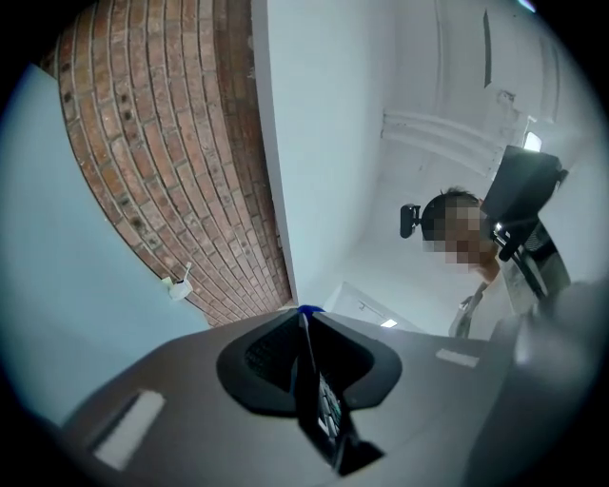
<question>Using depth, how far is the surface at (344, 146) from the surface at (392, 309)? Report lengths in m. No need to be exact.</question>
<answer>About 1.9 meters apart.</answer>
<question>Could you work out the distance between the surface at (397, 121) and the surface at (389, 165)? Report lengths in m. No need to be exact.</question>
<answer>0.6 meters</answer>
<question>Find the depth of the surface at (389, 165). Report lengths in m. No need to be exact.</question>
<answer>1.6 meters from the camera.</answer>
